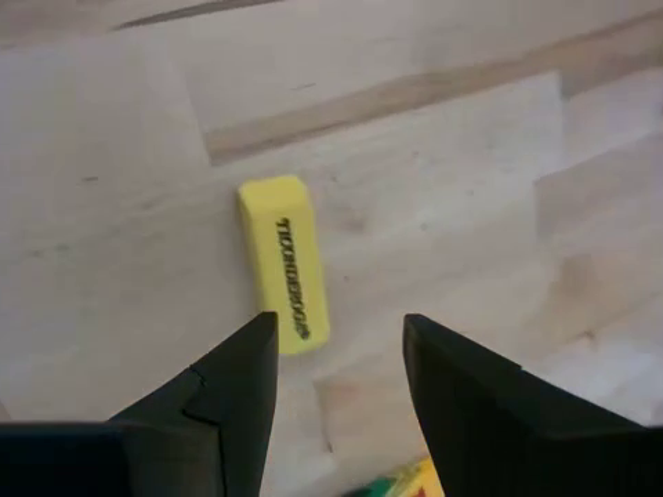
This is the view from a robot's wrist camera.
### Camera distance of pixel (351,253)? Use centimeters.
17.2

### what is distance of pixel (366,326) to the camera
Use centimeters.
18.1

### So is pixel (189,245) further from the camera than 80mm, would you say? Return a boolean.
true

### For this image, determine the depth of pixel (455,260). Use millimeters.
193

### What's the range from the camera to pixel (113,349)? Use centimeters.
14.3

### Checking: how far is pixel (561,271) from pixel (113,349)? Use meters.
0.201

